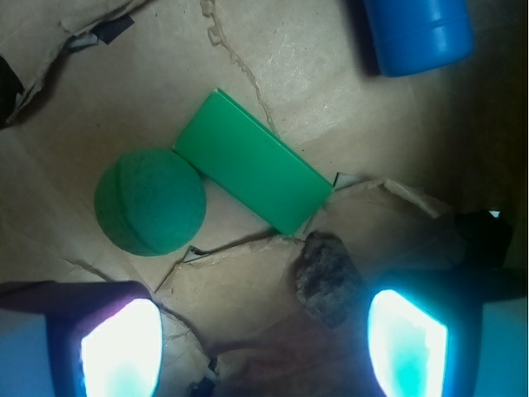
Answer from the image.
Distance of the rock seen at column 329, row 277 relative to the green ball seen at column 150, row 202? My estimate is 3 inches.
Is the brown paper nearer the camera than the green ball, or is it the reverse? The green ball is in front.
What's the range from the camera to the green block? Depth: 4 inches.
